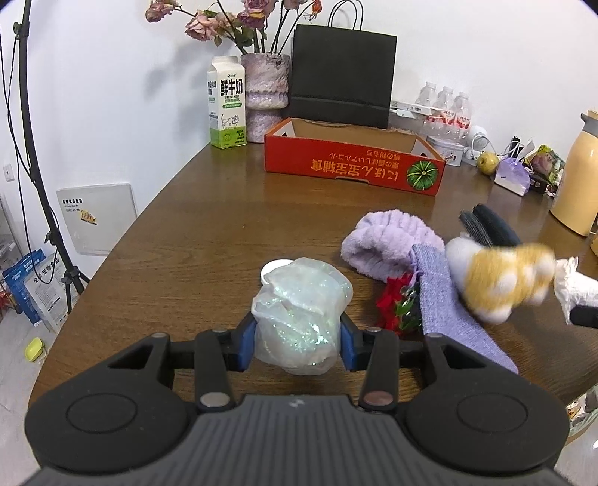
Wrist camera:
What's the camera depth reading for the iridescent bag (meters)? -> The depth is 0.120 meters.
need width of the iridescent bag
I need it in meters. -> Something like 0.042 meters.
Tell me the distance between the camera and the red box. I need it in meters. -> Depth: 0.463 meters.
